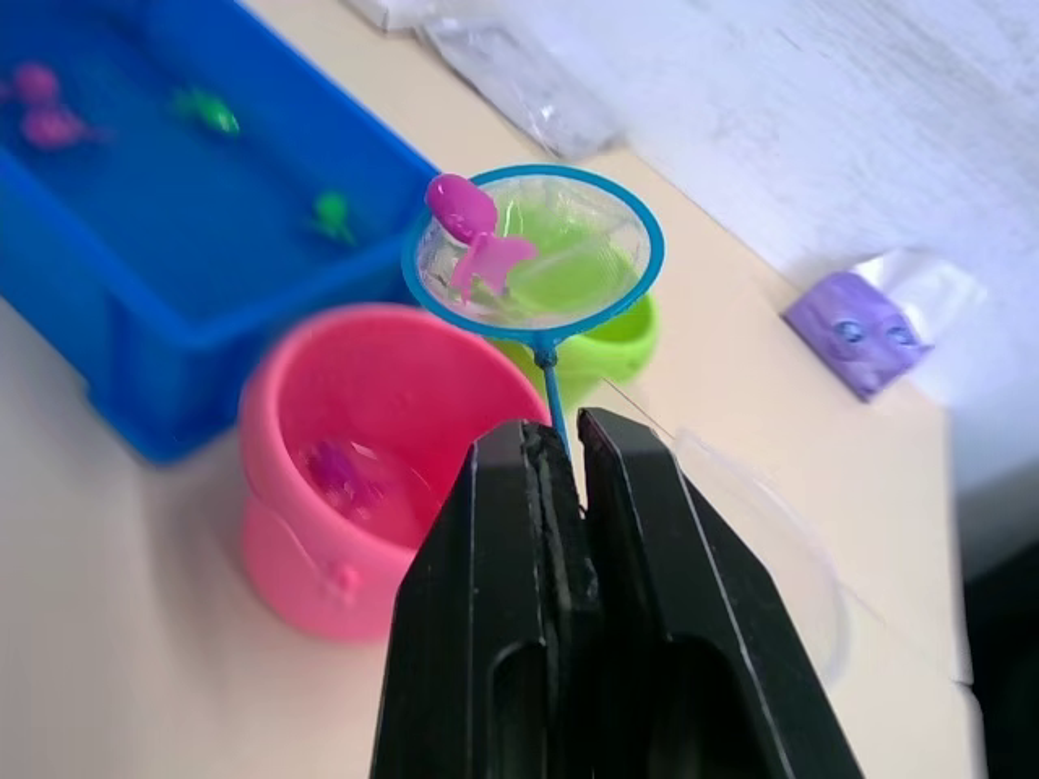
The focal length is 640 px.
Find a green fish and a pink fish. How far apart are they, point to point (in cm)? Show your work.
Green fish: pixel (197, 104), depth: about 38.7 cm
Pink fish: pixel (466, 211), depth: about 19.1 cm
Offset across the image: about 22.0 cm
Depth offset = 38.7 - 19.1 = 19.6 cm
Total distance = sqrt(offset across the image^2 + depth offset^2) = sqrt(22.0^2 + 19.6^2) = 29.5 cm
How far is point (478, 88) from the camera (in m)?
0.64
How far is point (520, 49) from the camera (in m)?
0.72
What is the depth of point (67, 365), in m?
0.27
